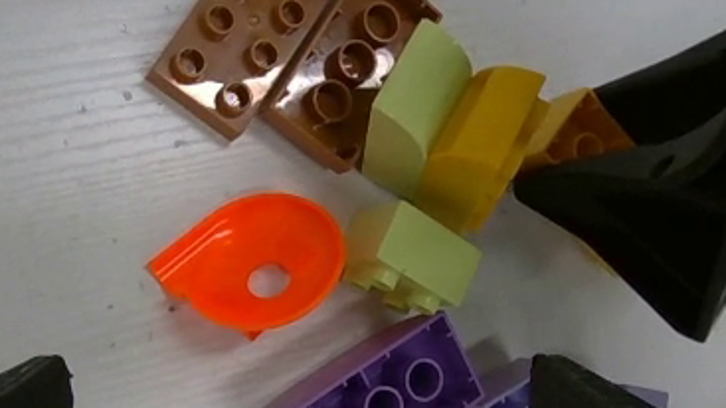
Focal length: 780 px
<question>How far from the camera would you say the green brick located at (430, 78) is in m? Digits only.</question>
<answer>0.215</answer>
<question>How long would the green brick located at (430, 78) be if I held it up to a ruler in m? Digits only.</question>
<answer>0.049</answer>
